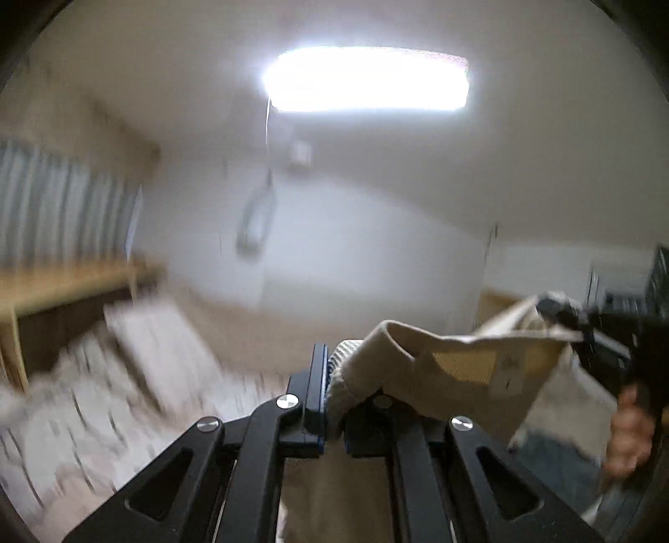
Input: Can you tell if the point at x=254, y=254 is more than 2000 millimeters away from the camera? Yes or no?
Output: No.
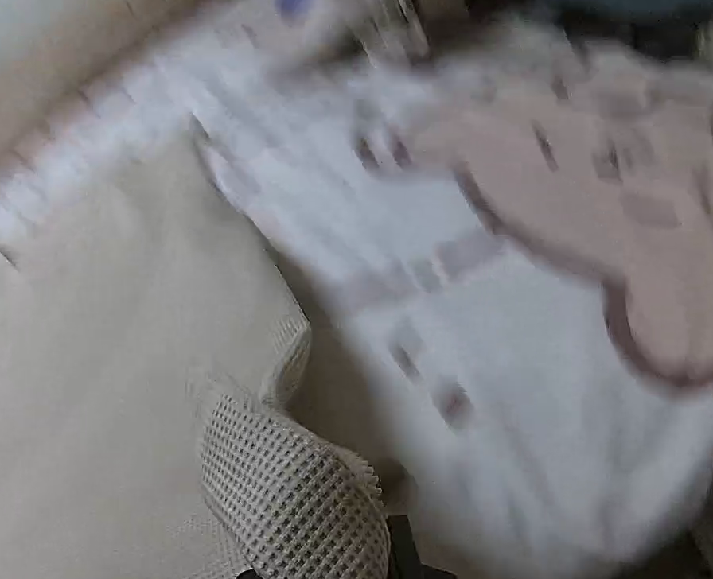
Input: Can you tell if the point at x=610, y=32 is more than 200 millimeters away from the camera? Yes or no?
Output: Yes.
